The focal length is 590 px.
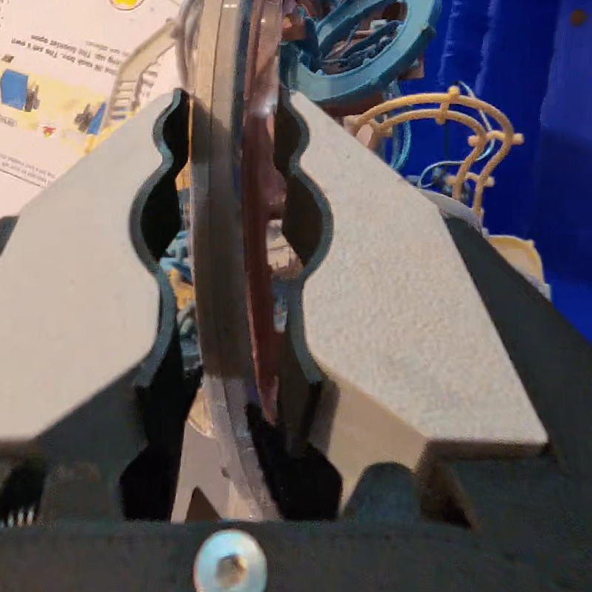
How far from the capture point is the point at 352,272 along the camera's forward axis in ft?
0.283

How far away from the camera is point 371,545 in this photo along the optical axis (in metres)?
0.058

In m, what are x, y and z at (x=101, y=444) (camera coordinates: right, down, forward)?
(-0.023, 0.015, 0.071)

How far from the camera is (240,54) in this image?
12.2 centimetres

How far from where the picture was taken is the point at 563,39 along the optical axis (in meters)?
0.337

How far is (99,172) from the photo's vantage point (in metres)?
0.098

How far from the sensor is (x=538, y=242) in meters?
0.349

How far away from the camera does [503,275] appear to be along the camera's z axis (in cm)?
8.8

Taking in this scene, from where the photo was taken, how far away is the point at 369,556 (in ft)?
0.188

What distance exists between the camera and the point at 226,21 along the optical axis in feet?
0.400
